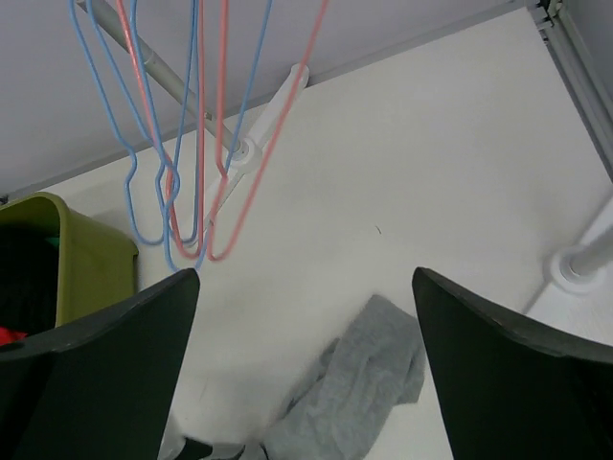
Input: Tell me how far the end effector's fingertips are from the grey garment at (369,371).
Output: ~36.2 centimeters
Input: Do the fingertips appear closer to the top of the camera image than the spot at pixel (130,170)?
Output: no
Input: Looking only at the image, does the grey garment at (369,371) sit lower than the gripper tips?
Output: yes
